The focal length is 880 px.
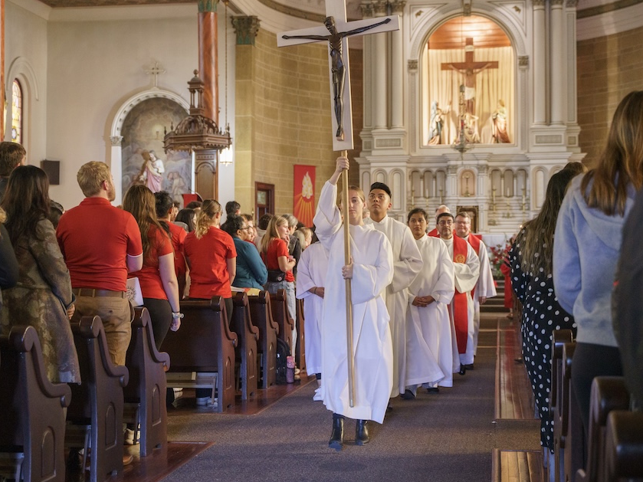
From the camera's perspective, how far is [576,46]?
20380 mm

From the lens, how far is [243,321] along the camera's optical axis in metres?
7.59

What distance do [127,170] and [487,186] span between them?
7.85 m

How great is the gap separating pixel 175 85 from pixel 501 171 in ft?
24.2

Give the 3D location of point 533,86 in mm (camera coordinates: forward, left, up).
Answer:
(19338, -4600, 3373)

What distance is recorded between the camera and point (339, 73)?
5933 millimetres

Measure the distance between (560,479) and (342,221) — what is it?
2.60m

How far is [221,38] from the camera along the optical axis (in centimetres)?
1814

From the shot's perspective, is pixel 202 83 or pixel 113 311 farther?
pixel 202 83

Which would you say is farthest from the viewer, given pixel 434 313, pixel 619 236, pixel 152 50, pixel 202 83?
pixel 152 50

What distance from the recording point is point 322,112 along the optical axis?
2046 centimetres

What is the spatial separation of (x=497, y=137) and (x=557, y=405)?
16613 millimetres

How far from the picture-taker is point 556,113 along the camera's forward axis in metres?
19.2

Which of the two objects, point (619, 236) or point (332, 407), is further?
point (332, 407)

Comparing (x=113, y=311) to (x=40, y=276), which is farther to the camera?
(x=113, y=311)

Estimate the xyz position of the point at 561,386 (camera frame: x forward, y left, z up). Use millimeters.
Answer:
(3641, -980, -596)

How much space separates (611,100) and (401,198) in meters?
5.47

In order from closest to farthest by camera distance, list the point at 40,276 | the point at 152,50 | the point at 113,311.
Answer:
1. the point at 40,276
2. the point at 113,311
3. the point at 152,50

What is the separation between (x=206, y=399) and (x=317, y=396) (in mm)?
1261

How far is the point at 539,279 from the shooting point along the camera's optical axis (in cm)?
476

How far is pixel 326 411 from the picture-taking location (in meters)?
7.11

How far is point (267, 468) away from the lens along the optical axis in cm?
517

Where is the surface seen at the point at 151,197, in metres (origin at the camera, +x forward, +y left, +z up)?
(5.93, 1.16, 0.30)
